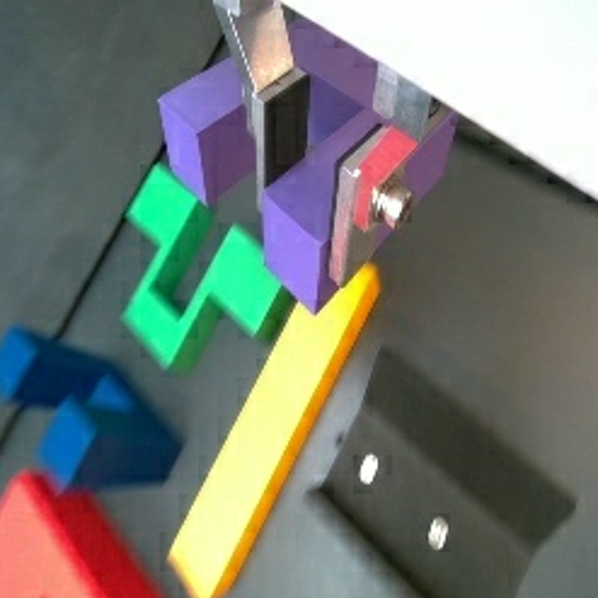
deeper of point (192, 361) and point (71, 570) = Point (192, 361)
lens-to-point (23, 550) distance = 0.264 metres
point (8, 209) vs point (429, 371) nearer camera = Point (429, 371)
